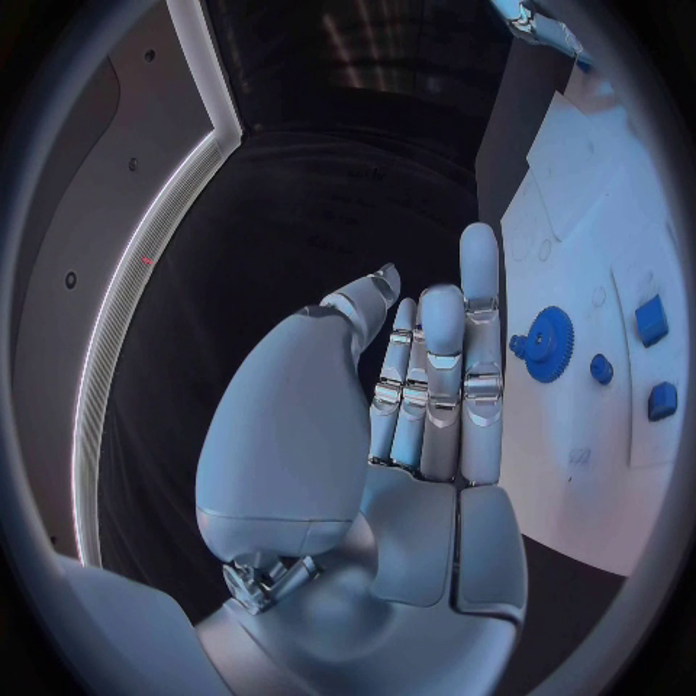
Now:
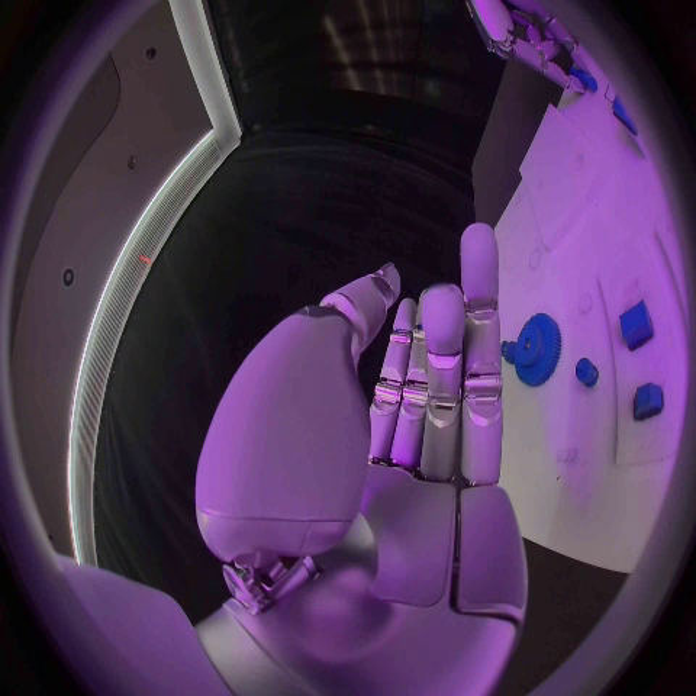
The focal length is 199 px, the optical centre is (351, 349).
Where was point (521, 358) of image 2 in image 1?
[532, 353]
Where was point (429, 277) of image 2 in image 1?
[430, 276]
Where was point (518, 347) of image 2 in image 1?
[529, 341]
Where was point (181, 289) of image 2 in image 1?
[183, 290]
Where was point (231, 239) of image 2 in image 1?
[232, 240]
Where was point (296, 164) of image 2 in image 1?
[297, 164]
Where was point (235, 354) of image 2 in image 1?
[236, 355]
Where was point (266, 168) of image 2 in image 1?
[266, 169]
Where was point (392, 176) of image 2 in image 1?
[393, 174]
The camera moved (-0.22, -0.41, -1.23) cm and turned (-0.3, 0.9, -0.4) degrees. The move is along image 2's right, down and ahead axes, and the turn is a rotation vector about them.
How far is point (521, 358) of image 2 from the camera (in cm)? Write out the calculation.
Match in image 1: (532, 353)
Lens distortion: too large to triangulate
Depth by eye ≈ 15.8 cm
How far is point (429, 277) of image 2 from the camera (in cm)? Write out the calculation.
Match in image 1: (430, 276)
Lens distortion: too large to triangulate
Depth by eye ≈ 66.8 cm
